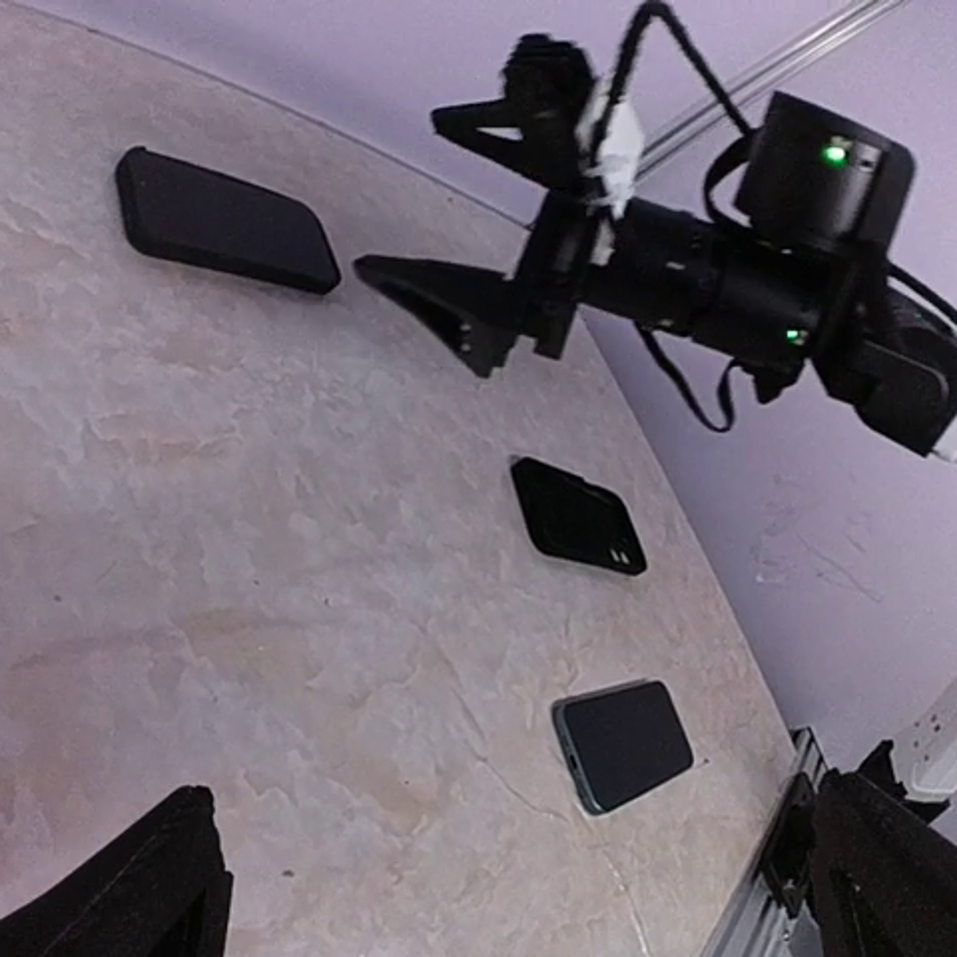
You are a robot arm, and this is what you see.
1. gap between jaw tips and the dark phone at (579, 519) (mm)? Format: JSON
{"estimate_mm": 448}
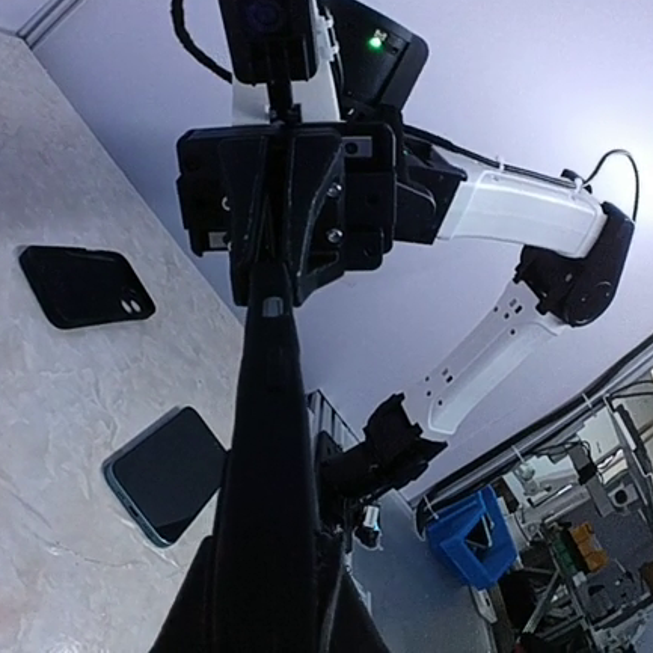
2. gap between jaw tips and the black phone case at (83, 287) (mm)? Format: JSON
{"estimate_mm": 389}
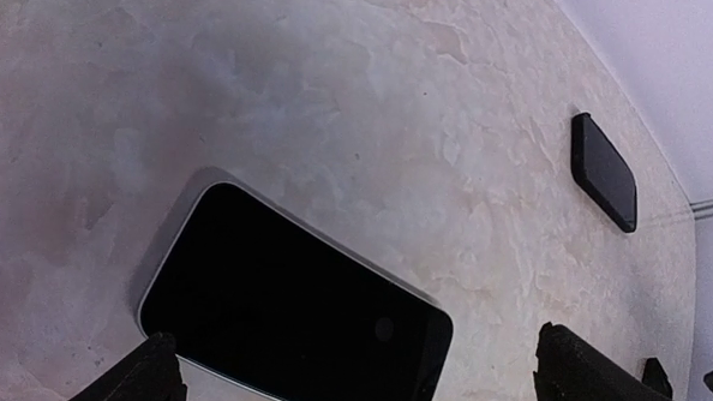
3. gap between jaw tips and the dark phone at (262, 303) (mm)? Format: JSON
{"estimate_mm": 75}
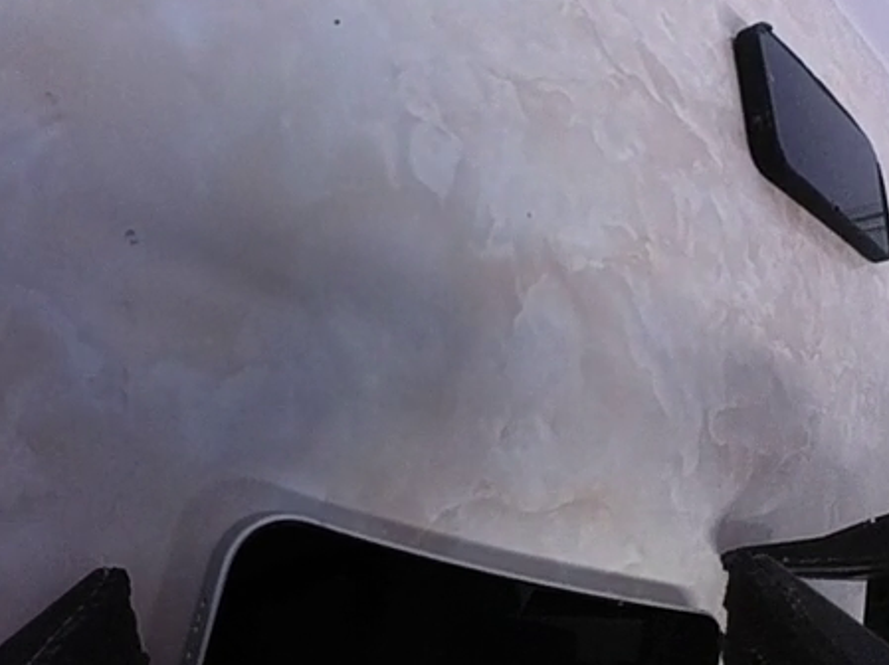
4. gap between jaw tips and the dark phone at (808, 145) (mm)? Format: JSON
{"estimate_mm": 263}
